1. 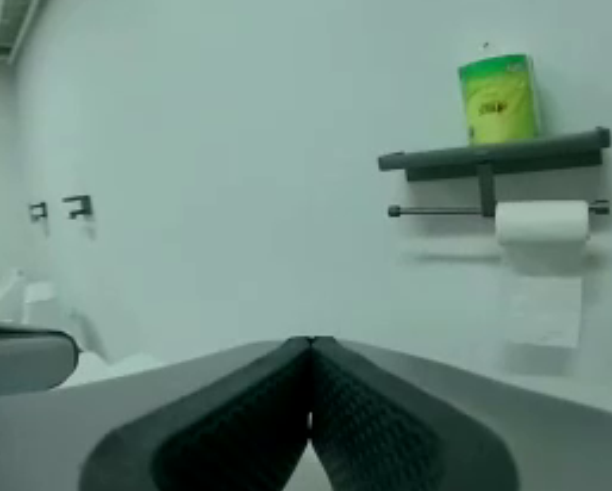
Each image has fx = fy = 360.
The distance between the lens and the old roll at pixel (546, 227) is 37.6 cm.
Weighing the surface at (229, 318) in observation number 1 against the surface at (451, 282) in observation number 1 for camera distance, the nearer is the surface at (451, 282) in observation number 1.
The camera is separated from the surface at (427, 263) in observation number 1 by 58.5 cm.
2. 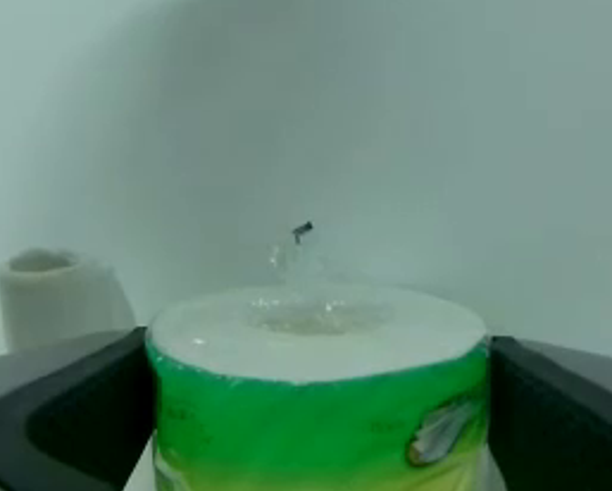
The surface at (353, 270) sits 14.9 cm from the camera.
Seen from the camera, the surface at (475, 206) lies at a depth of 12.6 cm.
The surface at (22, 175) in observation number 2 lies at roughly 27.0 cm from the camera.
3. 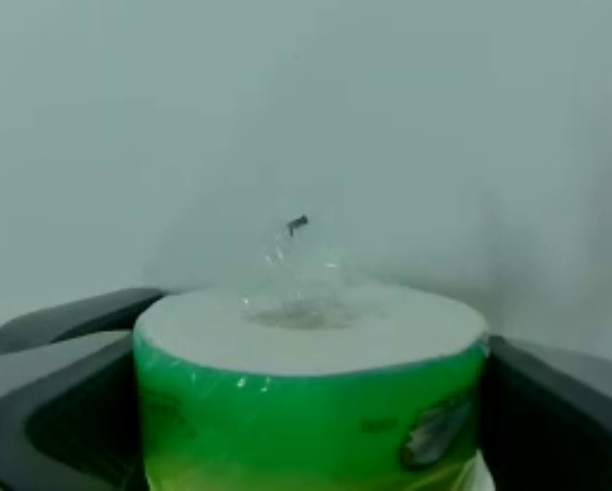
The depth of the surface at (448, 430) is 8.4 cm.
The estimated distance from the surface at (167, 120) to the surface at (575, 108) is 21.8 cm.
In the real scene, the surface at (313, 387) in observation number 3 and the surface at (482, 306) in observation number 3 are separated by 12.9 cm, point to point.
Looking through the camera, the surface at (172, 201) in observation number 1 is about 106.3 cm away.
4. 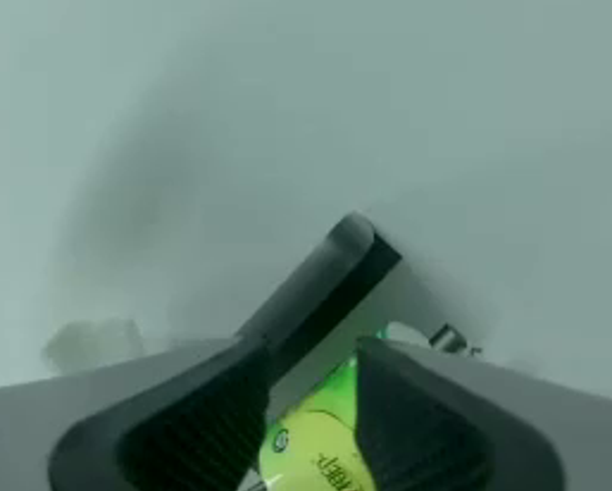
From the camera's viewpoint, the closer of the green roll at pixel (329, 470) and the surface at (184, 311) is the green roll at pixel (329, 470).
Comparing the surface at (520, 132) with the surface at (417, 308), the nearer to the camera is the surface at (520, 132).
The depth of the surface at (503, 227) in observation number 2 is 12.2 cm.
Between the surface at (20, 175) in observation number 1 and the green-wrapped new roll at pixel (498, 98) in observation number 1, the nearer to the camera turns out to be the green-wrapped new roll at pixel (498, 98) in observation number 1.
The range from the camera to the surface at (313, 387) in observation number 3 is 7.3 cm.
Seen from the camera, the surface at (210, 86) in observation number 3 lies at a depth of 16.4 cm.
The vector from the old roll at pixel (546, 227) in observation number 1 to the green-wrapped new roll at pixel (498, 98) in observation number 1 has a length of 16.1 cm.
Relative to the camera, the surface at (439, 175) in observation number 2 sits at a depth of 13.0 cm.
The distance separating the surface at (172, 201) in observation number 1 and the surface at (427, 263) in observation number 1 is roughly 78.8 cm.
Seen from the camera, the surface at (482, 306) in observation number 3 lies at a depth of 17.1 cm.
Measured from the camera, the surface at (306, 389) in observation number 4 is 29.6 cm away.
